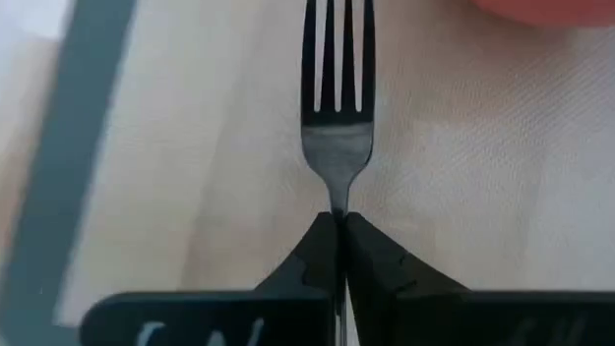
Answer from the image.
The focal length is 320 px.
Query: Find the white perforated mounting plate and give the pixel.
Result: No white perforated mounting plate in view
Query: Locate a metal fork and estimate the distance from the camera (centimeters).
Result: <337, 143>, 10.3 cm
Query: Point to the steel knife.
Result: Steel knife not found
